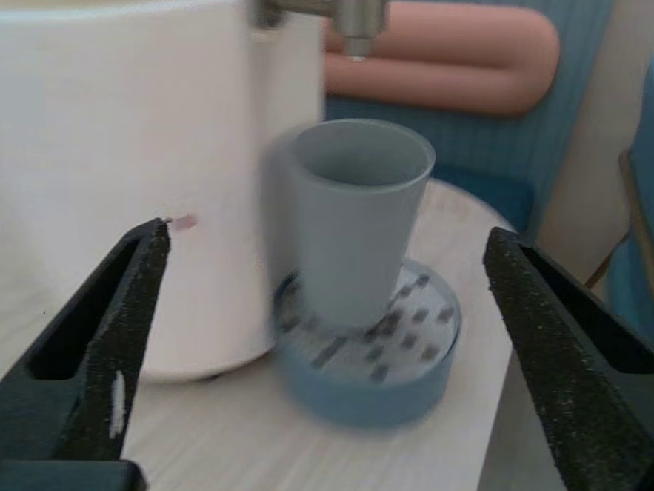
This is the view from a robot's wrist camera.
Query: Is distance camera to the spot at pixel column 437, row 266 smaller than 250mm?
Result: No.
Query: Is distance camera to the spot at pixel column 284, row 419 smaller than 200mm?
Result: No.
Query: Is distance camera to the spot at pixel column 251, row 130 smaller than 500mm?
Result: Yes.
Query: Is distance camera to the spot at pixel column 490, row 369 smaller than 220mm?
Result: No.
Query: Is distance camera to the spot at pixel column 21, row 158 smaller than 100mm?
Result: No.
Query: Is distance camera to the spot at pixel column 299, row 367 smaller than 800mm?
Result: Yes.
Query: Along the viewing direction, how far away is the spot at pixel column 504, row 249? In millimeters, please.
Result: Approx. 130mm.
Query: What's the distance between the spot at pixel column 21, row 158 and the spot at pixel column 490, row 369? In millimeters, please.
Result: Approx. 334mm.
